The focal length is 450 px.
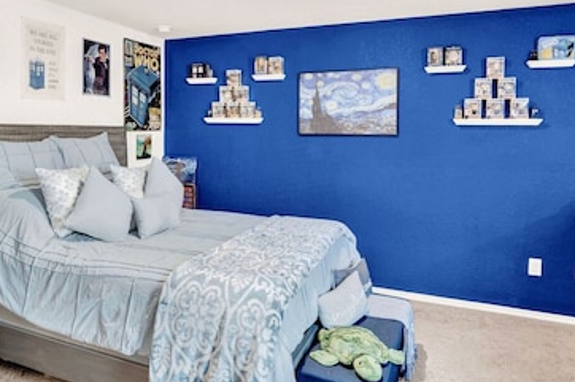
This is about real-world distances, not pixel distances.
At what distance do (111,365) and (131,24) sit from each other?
2.95 m

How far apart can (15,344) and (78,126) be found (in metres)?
1.76

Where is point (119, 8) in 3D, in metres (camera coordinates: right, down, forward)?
(-1.35, -1.47, 3.36)

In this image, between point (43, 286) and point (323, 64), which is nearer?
point (43, 286)

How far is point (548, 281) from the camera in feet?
12.3

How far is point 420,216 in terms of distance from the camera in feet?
13.0

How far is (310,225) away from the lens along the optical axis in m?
3.08

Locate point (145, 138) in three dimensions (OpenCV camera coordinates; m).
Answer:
(-1.46, -0.54, 4.45)

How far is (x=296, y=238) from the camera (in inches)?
108

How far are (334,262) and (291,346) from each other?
0.86m

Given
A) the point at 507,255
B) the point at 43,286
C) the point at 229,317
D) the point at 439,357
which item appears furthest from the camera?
the point at 507,255

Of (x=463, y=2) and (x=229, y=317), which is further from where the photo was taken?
(x=463, y=2)

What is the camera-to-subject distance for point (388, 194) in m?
4.03

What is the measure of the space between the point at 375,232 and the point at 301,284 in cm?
201

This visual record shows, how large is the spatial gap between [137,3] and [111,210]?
165cm

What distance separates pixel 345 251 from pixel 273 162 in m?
1.53

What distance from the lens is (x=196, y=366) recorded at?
6.54 feet

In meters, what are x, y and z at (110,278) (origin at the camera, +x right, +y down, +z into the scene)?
(-0.88, 0.42, 2.22)

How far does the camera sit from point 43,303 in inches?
91.9

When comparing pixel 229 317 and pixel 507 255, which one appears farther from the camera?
pixel 507 255

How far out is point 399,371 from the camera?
2.72 metres

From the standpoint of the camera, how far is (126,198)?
2.78 m

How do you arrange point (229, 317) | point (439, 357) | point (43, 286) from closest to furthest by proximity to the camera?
point (229, 317) < point (43, 286) < point (439, 357)
